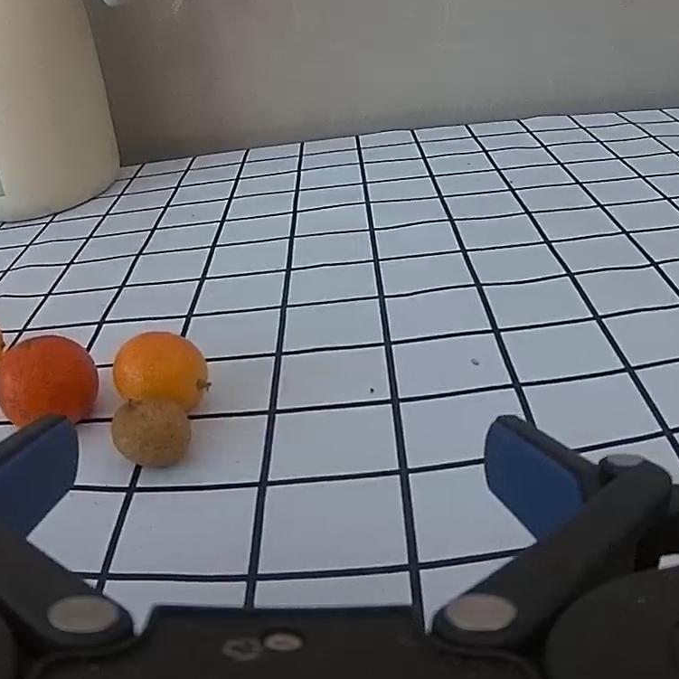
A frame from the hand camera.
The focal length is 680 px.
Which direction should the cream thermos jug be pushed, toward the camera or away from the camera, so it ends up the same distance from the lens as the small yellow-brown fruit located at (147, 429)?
toward the camera
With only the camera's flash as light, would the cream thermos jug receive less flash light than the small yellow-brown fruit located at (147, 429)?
yes
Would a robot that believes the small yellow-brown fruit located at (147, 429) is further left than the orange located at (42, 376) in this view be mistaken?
yes
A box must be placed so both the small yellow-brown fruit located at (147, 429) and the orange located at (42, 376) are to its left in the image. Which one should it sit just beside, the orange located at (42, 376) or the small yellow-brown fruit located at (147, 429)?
the small yellow-brown fruit
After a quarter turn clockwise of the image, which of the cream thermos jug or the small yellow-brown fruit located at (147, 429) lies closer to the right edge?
the cream thermos jug
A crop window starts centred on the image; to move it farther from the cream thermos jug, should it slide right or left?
right
